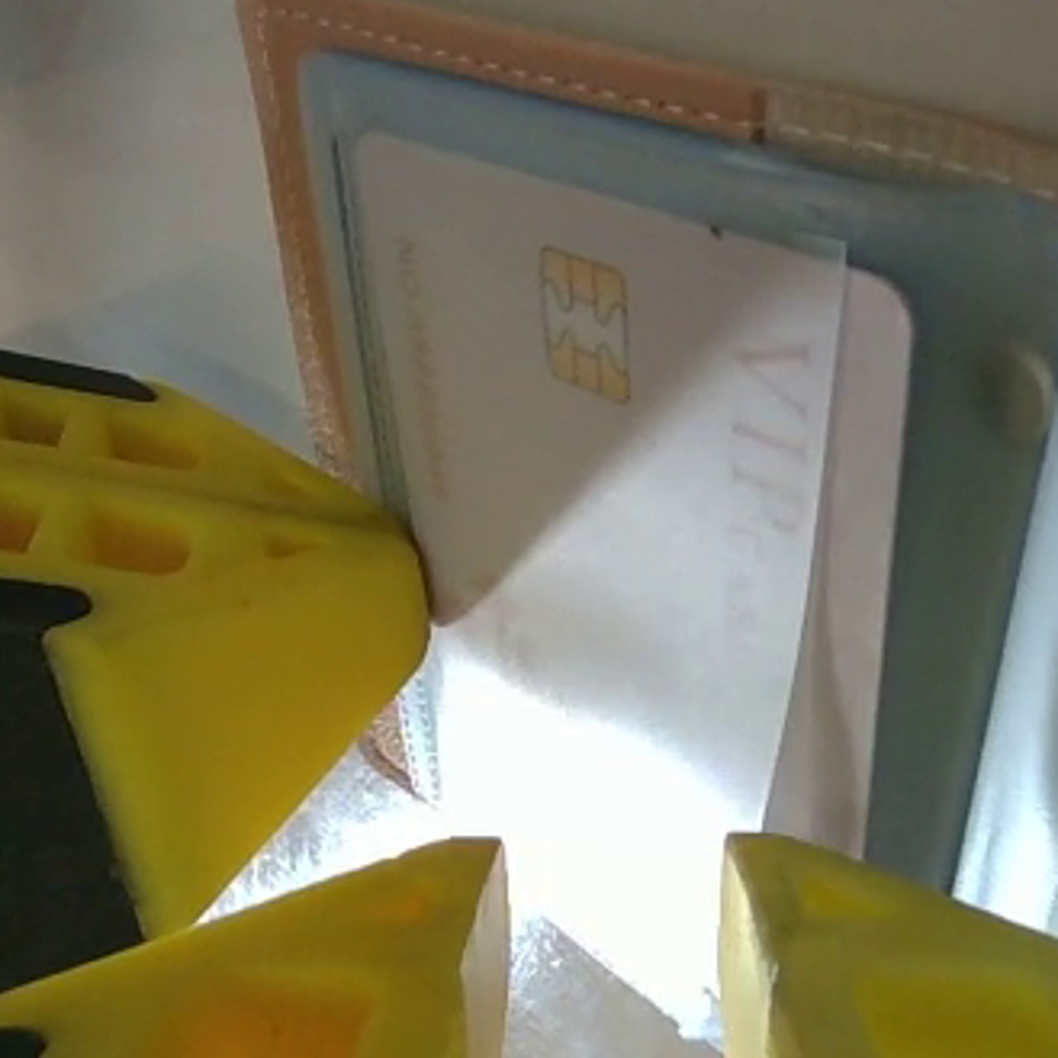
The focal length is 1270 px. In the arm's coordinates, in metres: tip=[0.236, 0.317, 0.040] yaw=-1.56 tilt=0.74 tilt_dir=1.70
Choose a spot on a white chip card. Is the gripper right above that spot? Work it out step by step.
White chip card: pixel (622, 448)
Going straight down, the gripper lands at: (781, 752)
Gap right in the picture ≈ -0.018 m
Gap up in the picture ≈ 0.023 m
Picture right, in the arm's axes = (cos(yaw), sin(yaw)) = (cos(-1.56), sin(-1.56)) = (0.011, -1.000)
Picture up, in the arm's axes = (-sin(yaw), cos(yaw)) = (1.000, 0.011)
Move = gap right × picture right + gap up × picture up = -0.018 × (0.011, -1.000) + 0.023 × (1.000, 0.011) = (0.023, 0.018) m
Target = tip + move = (0.236, 0.317) + (0.023, 0.018) = (0.259, 0.335) m
Length of the move = √(0.023² + 0.018²) = 0.029 m
Lined up (within 0.02 m)? 0.029 ≥ 0.02, so no
